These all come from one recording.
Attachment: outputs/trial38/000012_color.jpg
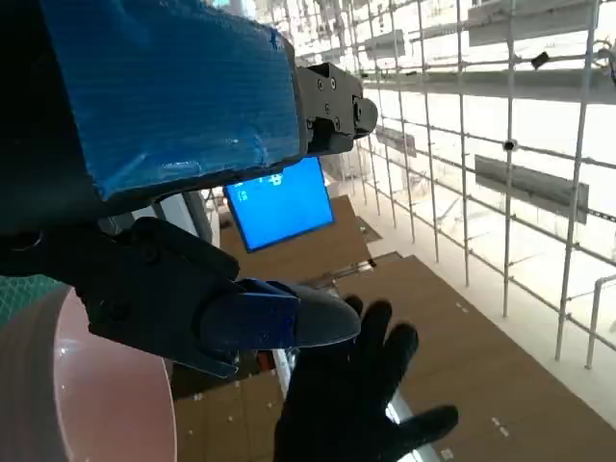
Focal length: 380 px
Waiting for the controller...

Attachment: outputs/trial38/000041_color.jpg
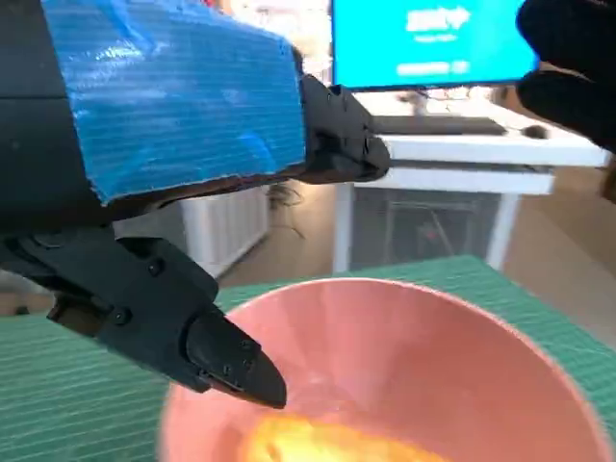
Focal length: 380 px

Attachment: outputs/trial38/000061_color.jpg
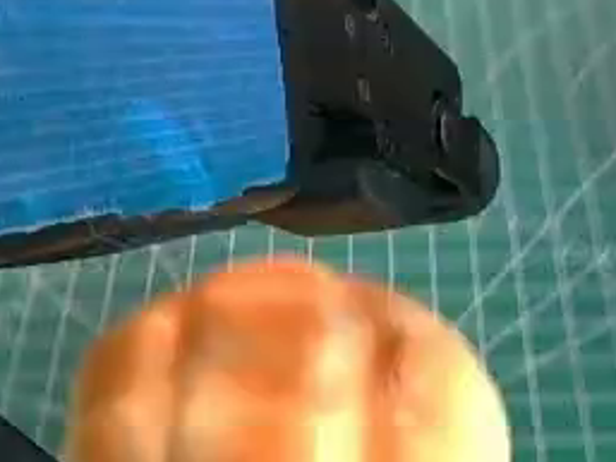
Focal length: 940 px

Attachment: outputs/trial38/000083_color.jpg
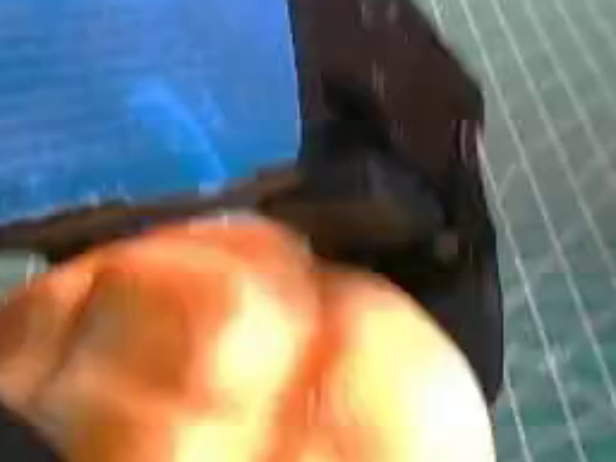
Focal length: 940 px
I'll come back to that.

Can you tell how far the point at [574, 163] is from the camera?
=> 0.25 m
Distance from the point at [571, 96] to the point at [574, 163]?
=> 0.03 m
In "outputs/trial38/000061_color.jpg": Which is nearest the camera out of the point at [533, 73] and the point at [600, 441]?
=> the point at [600, 441]
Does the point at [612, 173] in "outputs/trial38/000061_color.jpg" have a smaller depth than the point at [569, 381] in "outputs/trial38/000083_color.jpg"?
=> no
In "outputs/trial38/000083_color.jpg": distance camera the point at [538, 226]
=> 0.23 m
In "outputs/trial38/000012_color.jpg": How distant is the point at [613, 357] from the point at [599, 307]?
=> 0.35 m
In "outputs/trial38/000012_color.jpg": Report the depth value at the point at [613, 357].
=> 2.66 m
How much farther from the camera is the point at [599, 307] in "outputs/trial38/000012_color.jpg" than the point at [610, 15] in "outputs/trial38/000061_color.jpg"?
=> 2.47 m
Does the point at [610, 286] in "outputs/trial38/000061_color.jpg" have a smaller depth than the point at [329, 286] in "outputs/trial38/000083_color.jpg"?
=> no
